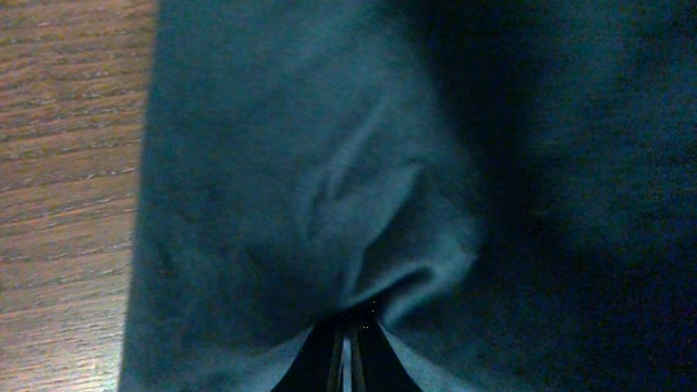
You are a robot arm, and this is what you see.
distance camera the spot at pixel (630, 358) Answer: It's roughly 11.0 cm from the lens.
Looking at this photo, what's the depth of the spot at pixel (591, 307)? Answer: The camera is 10.5 cm from the spot at pixel (591, 307).
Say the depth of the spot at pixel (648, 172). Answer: It's roughly 9.7 cm from the lens.
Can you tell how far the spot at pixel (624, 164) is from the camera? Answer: That's 9.7 cm.
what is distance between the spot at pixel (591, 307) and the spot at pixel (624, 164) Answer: Roughly 4.3 cm in a straight line.
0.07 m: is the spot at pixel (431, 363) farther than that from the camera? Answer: Yep.
